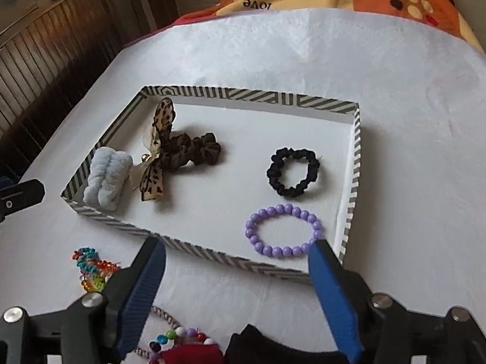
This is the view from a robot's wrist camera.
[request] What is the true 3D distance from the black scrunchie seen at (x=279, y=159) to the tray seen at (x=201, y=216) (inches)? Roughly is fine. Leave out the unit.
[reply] 4
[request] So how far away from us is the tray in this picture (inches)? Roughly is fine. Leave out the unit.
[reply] 12
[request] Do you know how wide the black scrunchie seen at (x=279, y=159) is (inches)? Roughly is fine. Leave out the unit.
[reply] 2
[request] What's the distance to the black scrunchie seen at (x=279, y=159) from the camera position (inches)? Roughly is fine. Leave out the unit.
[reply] 13
